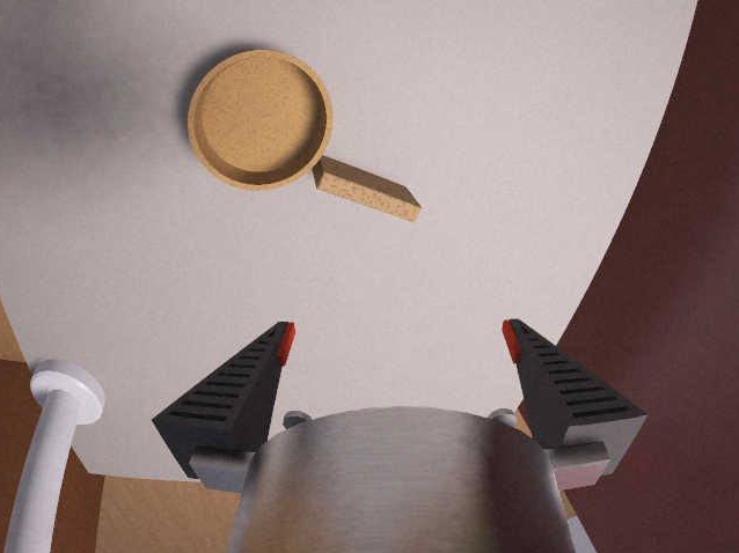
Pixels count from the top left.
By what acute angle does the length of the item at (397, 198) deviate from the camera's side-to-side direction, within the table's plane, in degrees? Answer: 25°
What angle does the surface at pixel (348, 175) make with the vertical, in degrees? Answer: 1°
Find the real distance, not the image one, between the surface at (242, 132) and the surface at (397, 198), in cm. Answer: 11.6 cm
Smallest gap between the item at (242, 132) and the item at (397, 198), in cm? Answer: 0.4 cm
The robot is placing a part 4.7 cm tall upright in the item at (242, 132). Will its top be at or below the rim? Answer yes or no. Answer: No
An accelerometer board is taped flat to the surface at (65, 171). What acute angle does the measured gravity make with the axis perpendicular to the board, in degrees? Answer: 0°
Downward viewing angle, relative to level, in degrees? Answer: 53°
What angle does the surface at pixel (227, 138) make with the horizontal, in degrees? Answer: 0°
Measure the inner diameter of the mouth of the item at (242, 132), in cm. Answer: 8.4 cm
